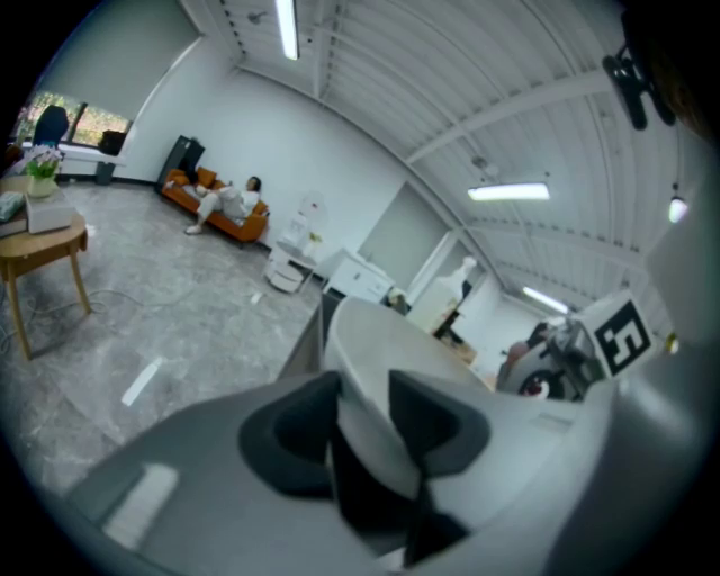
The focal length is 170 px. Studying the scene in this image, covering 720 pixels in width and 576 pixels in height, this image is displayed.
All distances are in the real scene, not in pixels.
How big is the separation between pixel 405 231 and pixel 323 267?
169.6 centimetres

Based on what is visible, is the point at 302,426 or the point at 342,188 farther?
the point at 342,188

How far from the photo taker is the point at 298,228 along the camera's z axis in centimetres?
234.7

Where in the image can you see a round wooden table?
(39, 243)

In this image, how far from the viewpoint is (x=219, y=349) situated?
78.6cm

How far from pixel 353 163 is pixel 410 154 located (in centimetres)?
97.7

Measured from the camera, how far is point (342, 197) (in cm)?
260.4

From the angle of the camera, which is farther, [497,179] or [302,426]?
[497,179]

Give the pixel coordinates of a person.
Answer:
[231, 199]

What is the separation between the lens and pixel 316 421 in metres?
0.08

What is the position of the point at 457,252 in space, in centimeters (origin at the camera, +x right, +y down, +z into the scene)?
(224.8, -79.0, 361.0)

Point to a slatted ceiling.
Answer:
[450,79]

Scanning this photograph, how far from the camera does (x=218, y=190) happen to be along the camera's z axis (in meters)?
1.51

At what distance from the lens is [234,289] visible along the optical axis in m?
1.30

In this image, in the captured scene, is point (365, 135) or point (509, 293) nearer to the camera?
point (365, 135)

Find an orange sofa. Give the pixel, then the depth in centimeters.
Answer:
(208,216), 168.5 centimeters

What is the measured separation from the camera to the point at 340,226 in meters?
2.76

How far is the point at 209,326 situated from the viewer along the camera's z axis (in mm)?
849

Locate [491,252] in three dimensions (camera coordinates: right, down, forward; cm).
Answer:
(322.0, -83.8, 355.7)

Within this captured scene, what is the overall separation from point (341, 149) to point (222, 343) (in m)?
3.03

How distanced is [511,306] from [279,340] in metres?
5.82
